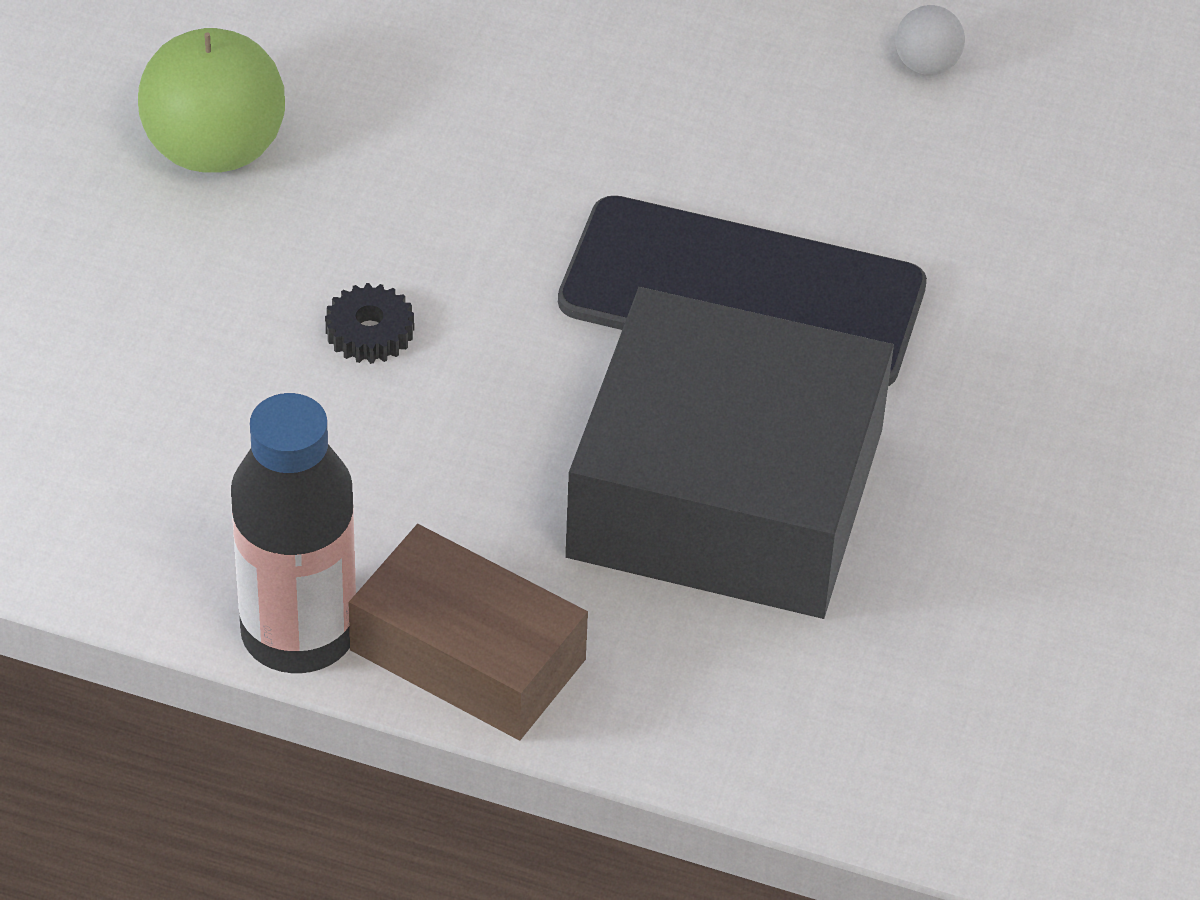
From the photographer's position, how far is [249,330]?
1.64 meters

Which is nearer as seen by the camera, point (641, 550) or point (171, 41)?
point (641, 550)

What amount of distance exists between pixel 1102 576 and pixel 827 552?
13.1cm

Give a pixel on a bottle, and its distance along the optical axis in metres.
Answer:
[293,538], 1.452 metres

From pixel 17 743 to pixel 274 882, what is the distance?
215 mm

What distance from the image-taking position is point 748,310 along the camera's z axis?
64.83 inches

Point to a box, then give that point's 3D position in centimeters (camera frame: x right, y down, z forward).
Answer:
[728,452], at (5.3, 0.1, 152.7)

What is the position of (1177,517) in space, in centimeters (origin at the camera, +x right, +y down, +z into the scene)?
(24.7, 2.9, 158.7)

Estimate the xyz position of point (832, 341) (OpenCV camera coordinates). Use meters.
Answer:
(0.098, -0.046, 1.570)

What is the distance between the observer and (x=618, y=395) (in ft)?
5.07

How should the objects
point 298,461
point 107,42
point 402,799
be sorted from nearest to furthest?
point 298,461 → point 107,42 → point 402,799

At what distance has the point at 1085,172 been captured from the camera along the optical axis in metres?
1.72

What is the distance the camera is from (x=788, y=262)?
166.7 cm

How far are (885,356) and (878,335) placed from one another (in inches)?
2.96

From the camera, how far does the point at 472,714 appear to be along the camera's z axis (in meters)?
1.51

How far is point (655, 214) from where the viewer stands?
1.68 meters

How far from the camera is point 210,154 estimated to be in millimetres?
1670

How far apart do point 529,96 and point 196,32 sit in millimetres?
164

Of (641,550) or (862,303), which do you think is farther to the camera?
(862,303)
